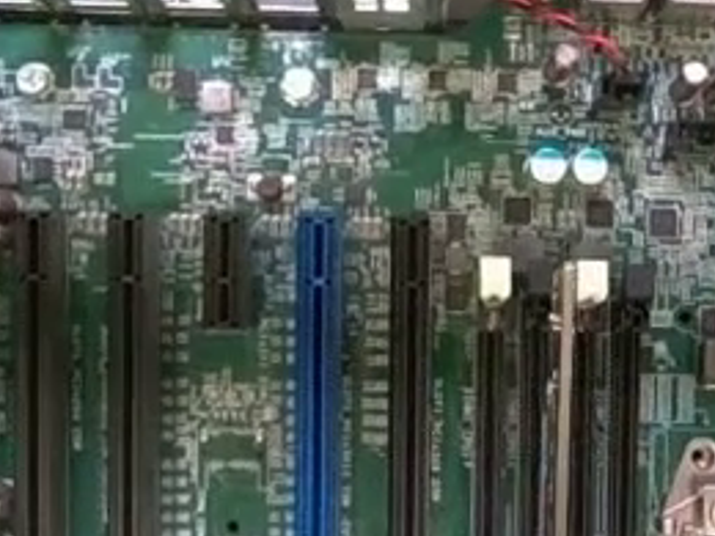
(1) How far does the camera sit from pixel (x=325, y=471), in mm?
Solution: 237
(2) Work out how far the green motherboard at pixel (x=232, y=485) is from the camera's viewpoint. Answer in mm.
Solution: 246
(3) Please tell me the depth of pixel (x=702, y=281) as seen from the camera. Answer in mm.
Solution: 244
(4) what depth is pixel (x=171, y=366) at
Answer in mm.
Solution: 249
